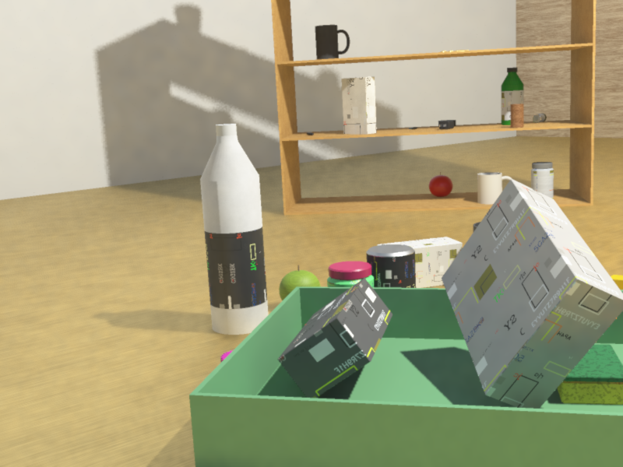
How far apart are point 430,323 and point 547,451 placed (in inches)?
16.39

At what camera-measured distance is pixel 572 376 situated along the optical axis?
2.712 ft

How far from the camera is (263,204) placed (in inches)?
97.13

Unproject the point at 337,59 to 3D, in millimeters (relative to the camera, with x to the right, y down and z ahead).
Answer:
(73, -484, 2124)

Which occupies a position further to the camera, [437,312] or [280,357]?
[437,312]

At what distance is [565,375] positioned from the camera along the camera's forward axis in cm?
78.9

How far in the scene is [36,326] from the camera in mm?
1244

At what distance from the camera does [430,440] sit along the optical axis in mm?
679

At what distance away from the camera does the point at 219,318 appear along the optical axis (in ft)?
3.77

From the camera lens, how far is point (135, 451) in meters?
0.78

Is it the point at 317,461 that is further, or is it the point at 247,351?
the point at 247,351

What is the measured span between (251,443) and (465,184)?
206.9 cm

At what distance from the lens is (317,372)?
86.6cm

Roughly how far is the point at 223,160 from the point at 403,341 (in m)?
0.37

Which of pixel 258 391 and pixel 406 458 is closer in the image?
pixel 406 458

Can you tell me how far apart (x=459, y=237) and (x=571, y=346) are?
100.7 centimetres

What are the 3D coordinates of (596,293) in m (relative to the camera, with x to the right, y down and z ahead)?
(0.276, 0.058, 0.740)

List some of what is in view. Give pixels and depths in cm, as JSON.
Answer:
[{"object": "sponge", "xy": [595, 379], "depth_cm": 82.2}, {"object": "box", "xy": [529, 297], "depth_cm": 79.1}, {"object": "bottle", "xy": [234, 237], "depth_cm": 111.8}]
